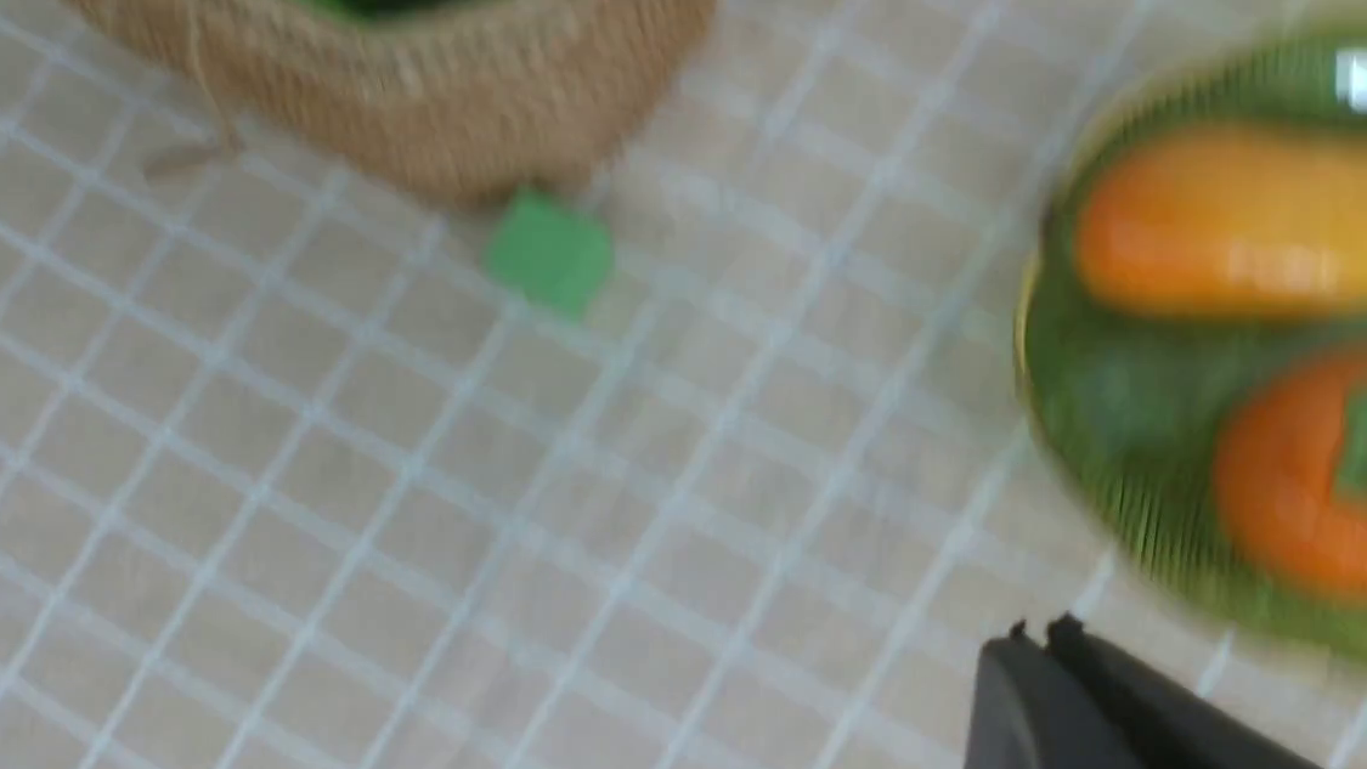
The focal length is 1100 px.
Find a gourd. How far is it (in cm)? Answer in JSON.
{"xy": [1219, 232], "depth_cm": 35.2}
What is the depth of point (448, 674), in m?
0.418
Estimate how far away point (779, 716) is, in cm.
39.9
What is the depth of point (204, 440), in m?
0.446
